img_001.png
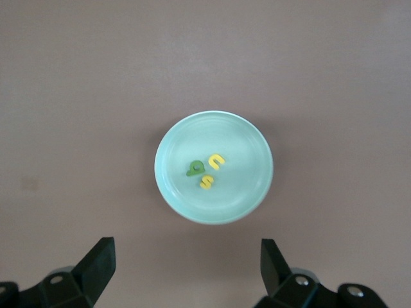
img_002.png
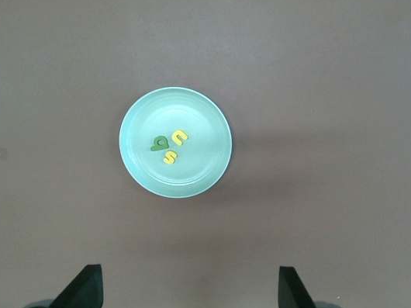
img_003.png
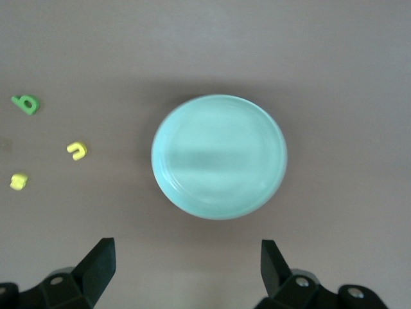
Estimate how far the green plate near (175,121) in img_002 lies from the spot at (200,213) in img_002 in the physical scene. They're about 0.182 metres apart.
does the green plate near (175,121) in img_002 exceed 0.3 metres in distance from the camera Yes
